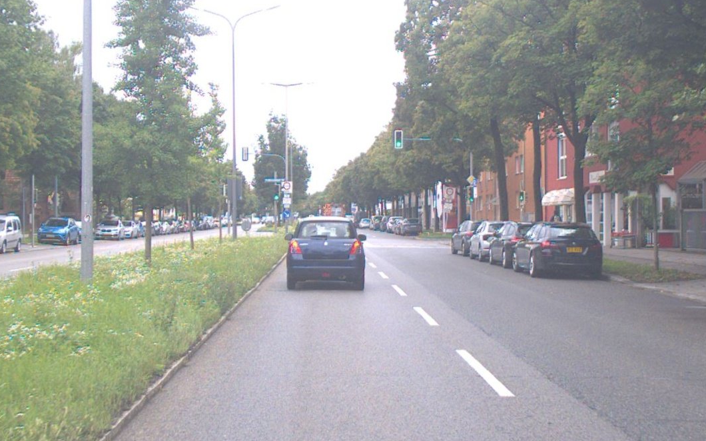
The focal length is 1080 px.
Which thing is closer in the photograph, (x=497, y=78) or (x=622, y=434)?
(x=622, y=434)

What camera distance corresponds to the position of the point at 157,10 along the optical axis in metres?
23.3

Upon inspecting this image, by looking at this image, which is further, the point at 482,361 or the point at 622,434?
the point at 482,361

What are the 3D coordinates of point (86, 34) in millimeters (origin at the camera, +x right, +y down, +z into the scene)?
(-4380, -2904, 17627)

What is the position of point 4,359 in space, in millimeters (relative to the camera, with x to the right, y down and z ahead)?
(-2711, 1033, 8365)

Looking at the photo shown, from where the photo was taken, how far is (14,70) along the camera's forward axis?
1171 centimetres

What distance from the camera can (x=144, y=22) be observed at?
23601mm

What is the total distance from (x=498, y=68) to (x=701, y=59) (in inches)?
645

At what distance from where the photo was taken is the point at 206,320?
13.7 meters

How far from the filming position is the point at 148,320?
11389 millimetres

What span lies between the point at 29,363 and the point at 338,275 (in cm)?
1389

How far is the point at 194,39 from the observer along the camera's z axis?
24.1m

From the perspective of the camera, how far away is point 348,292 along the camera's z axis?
882 inches

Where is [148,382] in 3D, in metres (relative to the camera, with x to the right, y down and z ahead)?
(-1.71, 1.28, 8.95)

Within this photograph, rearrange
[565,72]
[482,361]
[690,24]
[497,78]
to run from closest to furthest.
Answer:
[482,361] → [690,24] → [565,72] → [497,78]

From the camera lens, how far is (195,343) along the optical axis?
38.8 feet

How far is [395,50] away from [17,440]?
146ft

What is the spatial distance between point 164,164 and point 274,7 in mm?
25695

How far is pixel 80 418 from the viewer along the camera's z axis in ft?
22.3

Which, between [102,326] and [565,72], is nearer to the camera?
[102,326]

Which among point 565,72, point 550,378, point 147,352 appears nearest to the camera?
point 147,352

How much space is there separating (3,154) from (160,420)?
163 ft

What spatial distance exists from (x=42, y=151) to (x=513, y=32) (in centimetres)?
3971
